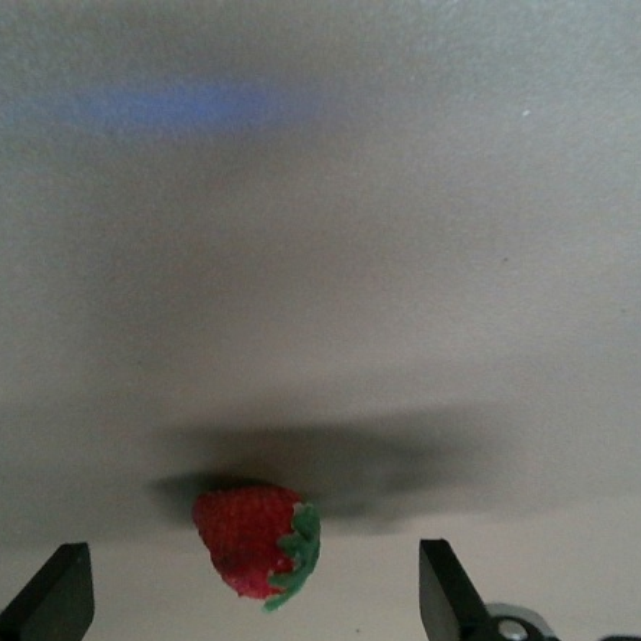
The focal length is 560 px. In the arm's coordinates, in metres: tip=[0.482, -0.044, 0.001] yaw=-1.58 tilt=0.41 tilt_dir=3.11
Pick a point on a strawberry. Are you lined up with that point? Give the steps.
Strawberry: at (258, 529)
Going straight down, the gripper lands at: (257, 530)
Error right in the picture ≈ 0.002 m
Error up in the picture ≈ 0.022 m
Picture right, in the arm's axes = (cos(yaw), sin(yaw)) = (cos(-1.58), sin(-1.58)) = (-0.009, -1.000)
Picture up, in the arm's axes = (-sin(yaw), cos(yaw)) = (1.000, -0.009)
Move = error right × picture right + error up × picture up = 0.002 × (-0.009, -1.000) + 0.022 × (1.000, -0.009) = (0.022, -0.002) m
Target = tip + move = (0.482, -0.044) + (0.022, -0.002) = (0.504, -0.046) m
Distance to move = √(0.022² + (-0.002)²) = 0.022 m
Lined up (within 0.02 m)? 0.022 ≥ 0.02, so no
